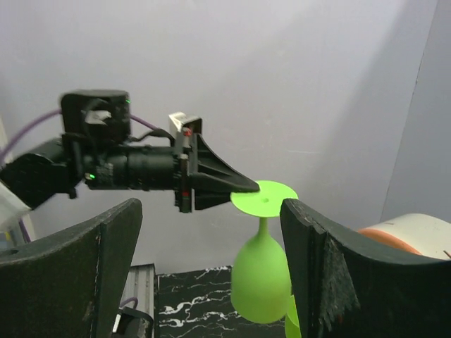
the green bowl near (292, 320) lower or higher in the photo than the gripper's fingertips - Lower.
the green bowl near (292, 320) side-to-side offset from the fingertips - 4.6 inches to the right.
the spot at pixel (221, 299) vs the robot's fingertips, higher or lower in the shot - Lower.
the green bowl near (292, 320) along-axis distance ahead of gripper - 0.6 inches.
